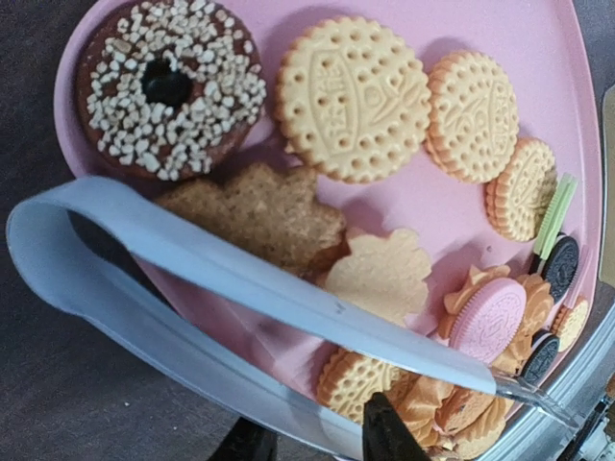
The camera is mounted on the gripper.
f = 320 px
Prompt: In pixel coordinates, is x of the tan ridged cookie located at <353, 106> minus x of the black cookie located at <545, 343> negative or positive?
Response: negative

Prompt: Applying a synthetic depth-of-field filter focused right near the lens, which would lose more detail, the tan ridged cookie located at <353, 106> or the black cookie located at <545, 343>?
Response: the black cookie

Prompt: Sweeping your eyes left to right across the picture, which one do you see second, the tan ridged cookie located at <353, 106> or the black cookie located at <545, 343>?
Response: the black cookie

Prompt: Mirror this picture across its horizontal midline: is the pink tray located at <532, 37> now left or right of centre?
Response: right

